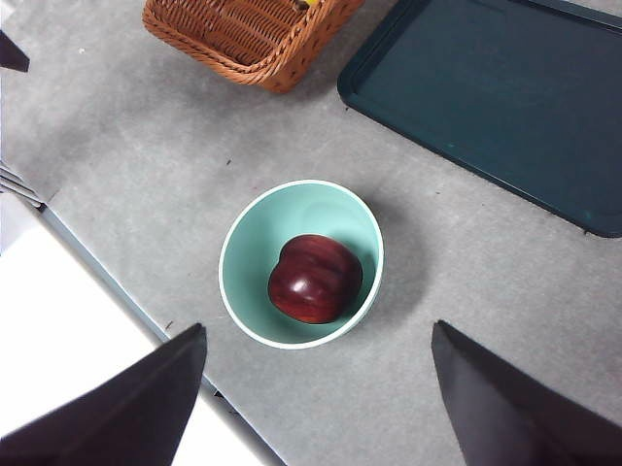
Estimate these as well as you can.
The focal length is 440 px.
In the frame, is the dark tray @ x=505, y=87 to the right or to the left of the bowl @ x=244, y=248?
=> Right
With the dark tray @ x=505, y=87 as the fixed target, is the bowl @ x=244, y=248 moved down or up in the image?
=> Up
